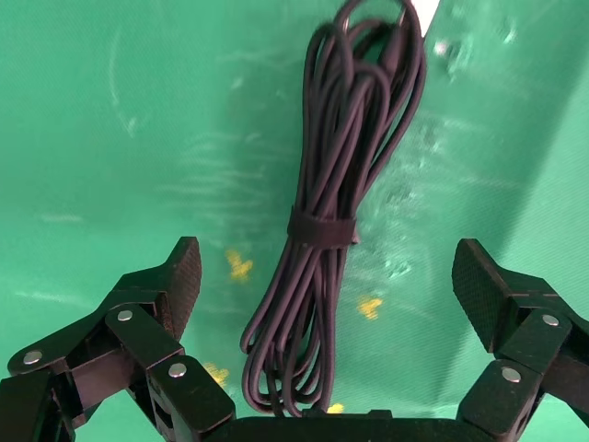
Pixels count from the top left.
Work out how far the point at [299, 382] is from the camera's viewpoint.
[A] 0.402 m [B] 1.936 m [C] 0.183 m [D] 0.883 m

[C] 0.183 m

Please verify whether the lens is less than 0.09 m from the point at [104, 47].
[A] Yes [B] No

[B] No

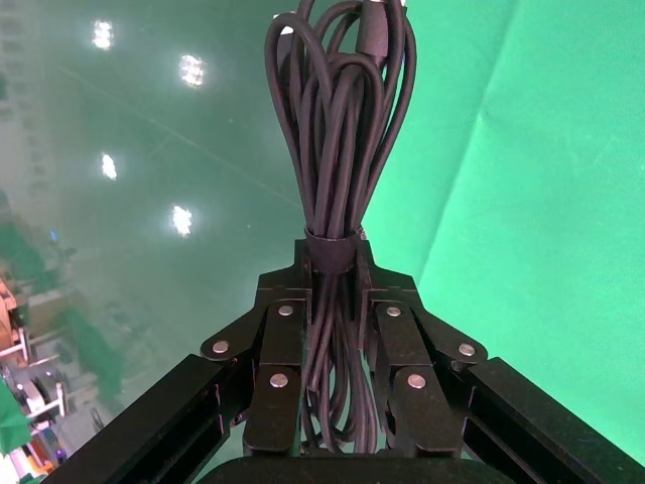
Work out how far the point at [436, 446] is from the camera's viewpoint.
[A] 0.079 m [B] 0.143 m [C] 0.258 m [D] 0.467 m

[A] 0.079 m

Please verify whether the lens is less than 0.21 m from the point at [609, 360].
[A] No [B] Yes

[A] No

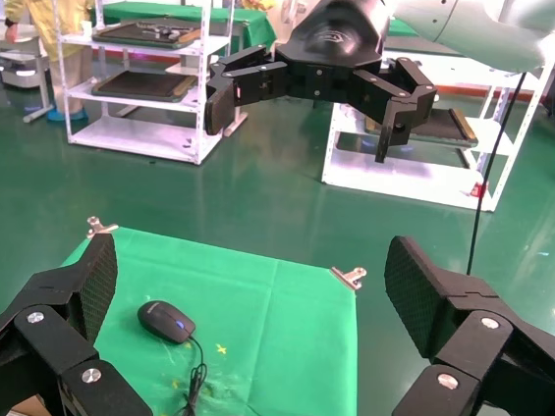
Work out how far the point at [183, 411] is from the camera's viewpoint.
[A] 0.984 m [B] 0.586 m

[B] 0.586 m

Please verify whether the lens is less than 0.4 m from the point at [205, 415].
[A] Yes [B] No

[B] No

